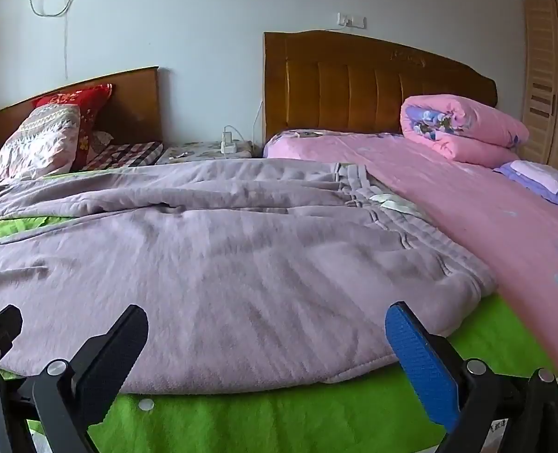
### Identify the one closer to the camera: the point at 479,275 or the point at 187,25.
The point at 479,275.

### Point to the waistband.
377,199

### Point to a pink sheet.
498,236

